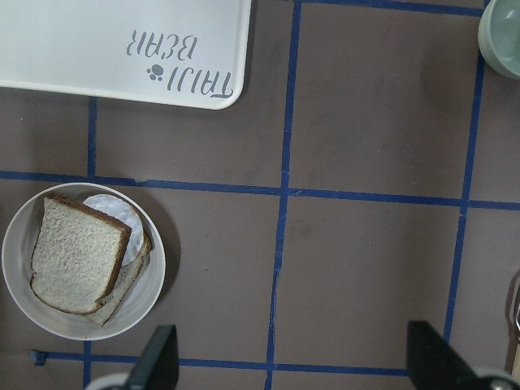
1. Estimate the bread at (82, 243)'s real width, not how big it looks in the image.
10.7 cm
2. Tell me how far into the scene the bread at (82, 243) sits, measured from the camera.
44.2 cm
